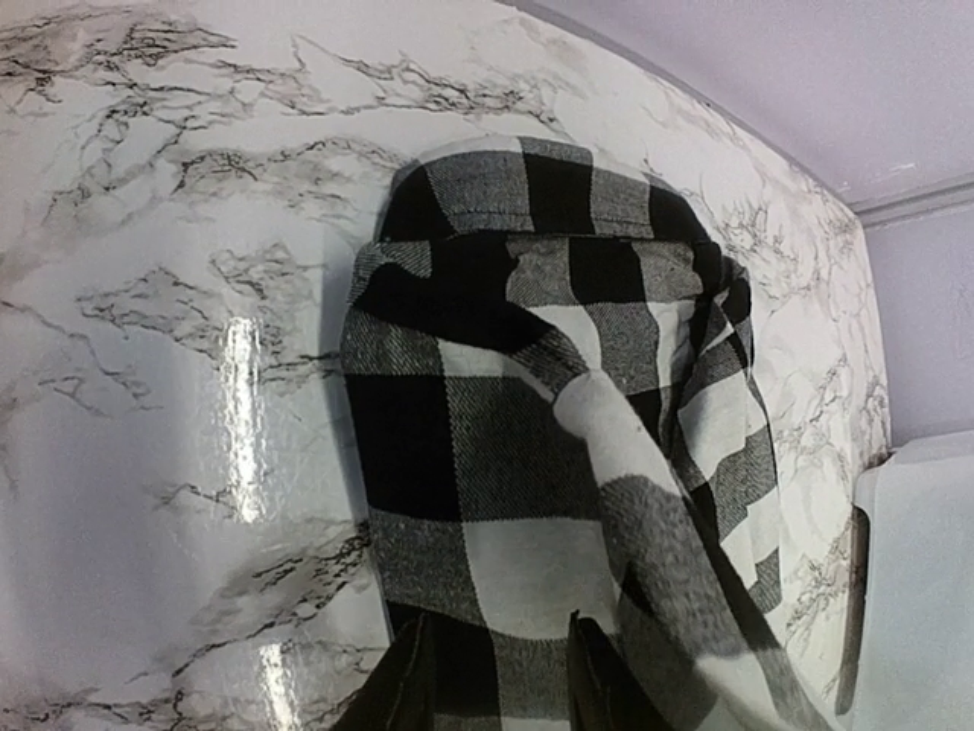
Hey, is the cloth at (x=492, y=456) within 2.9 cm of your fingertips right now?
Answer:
No
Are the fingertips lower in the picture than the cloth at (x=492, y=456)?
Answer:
Yes
